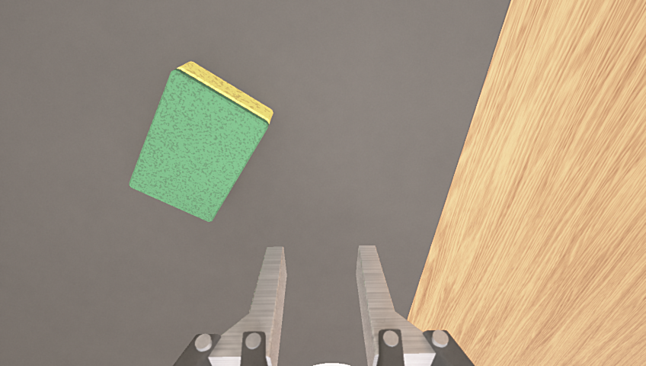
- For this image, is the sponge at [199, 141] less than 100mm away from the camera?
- Nope.
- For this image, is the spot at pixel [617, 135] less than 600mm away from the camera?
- Nope.
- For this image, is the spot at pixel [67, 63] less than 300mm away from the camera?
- Yep.
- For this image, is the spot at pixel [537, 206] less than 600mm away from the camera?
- Nope.
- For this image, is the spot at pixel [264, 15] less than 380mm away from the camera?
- Yep.
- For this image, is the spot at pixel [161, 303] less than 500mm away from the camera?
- Yep.
